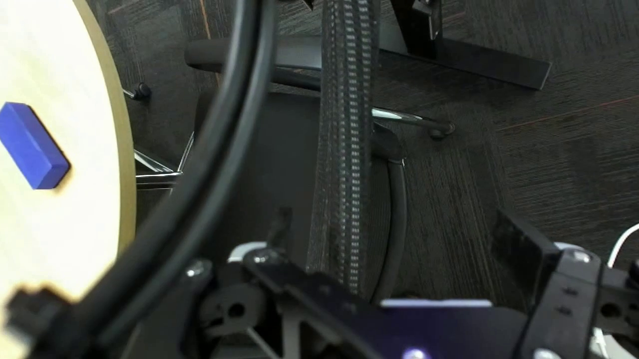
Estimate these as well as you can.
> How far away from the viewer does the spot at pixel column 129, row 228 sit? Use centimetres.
From the viewpoint of this photo, the spot at pixel column 129, row 228 is 49.6 centimetres away.
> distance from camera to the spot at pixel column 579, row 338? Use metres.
The spot at pixel column 579, row 338 is at a depth of 0.075 metres.
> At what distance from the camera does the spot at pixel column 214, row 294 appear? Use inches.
The estimated depth of the spot at pixel column 214, row 294 from the camera is 4.2 inches.
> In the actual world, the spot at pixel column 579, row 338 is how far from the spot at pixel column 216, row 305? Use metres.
The spot at pixel column 579, row 338 and the spot at pixel column 216, row 305 are 0.092 metres apart.
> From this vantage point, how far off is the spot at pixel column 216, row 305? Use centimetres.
From the lens, the spot at pixel column 216, row 305 is about 11.0 centimetres away.
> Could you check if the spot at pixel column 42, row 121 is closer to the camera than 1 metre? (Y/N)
Y.
